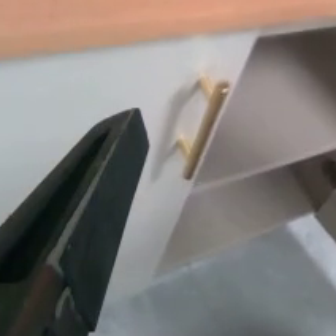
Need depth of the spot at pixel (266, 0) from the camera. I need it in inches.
It's 12.7 in away.
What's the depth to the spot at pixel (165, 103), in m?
Its depth is about 0.410 m.
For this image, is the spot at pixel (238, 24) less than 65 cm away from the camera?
Yes
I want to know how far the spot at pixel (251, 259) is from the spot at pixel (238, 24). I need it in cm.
Looks like 82.6 cm.
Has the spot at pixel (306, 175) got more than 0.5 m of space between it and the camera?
Yes
